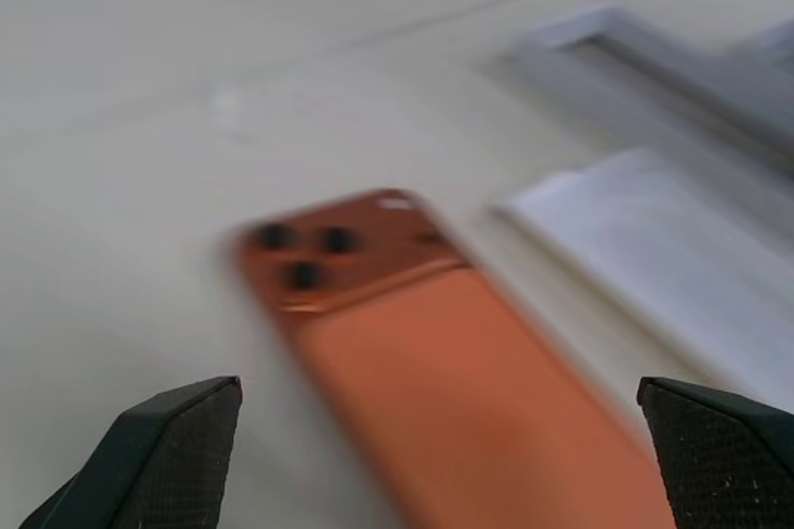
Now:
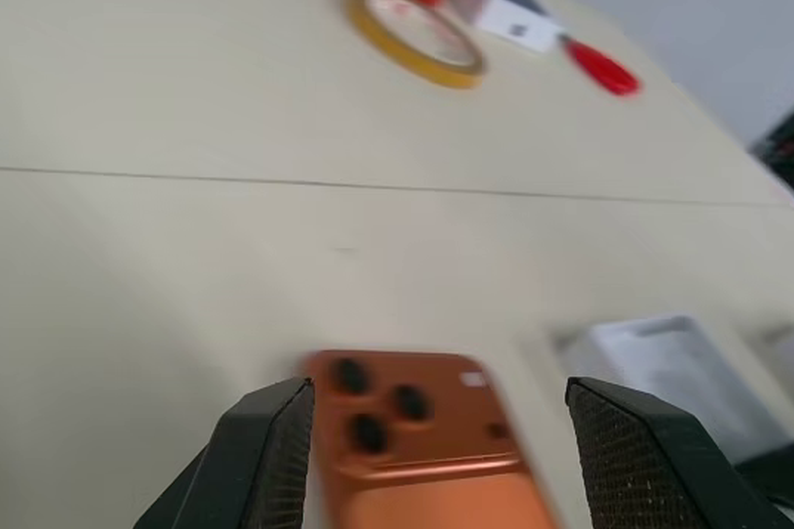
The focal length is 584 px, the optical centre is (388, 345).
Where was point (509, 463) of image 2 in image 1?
[450, 263]
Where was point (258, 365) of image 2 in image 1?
[193, 260]
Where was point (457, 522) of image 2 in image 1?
[409, 321]
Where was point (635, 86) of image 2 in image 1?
out of view
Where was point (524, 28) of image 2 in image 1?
out of view
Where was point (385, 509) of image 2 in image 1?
[336, 329]
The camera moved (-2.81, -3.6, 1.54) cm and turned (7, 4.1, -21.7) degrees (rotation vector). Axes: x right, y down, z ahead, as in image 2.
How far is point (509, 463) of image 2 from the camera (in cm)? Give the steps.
Match in image 1: (450, 263)
Lens distortion: small
Without the rotation = (450, 263) rotated by (-7, -4.1, 21.7) degrees = (421, 354)
Shift in y = 354 − 463 = -109 px
Pixels from centre = 354 − 345 = 9 px
Depth = (focal length × move down − pixels from centre × move ahead) / shift = (584 × (-3.6) − 9 × 1.54) / (-109) = (-2102.4 − 13.86) / (-109) = -2116.26 / (-109) = 19.4 cm
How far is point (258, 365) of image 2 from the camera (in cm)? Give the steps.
Match in image 1: (193, 260)
Lens distortion: small
Without the rotation = (193, 260) rotated by (-7, -4.1, 21.7) degrees = (183, 255)
Shift in y = 255 − 365 = -110 px
Pixels from centre = 255 − 345 = -90 px
Depth = (focal length × move down − pixels from centre × move ahead) / shift = (584 × (-3.6) − (-90) × 1.54) / (-110) = (-2102.4 − (-138.6)) / (-110) = -1963.8 / (-110) = 17.9 cm
